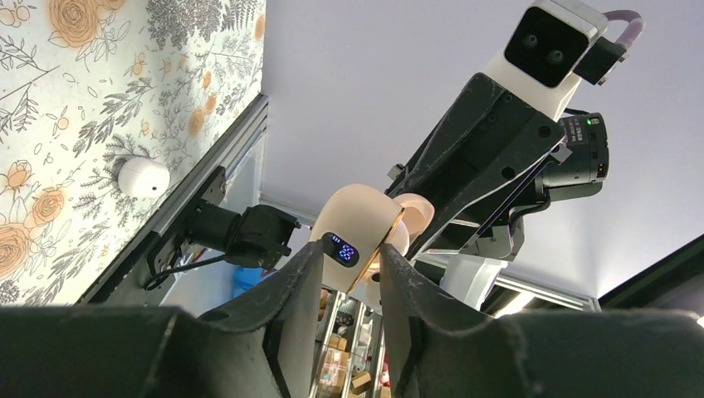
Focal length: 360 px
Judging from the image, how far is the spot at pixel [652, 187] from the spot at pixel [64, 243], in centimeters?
Close to 91.7cm.
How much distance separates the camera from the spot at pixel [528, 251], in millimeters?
Estimated at 875mm.
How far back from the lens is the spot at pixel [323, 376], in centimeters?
381.1cm from the camera.
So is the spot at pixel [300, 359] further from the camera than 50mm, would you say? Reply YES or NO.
YES
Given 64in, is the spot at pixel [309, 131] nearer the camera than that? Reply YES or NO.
YES
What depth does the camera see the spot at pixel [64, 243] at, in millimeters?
Looks like 298mm.
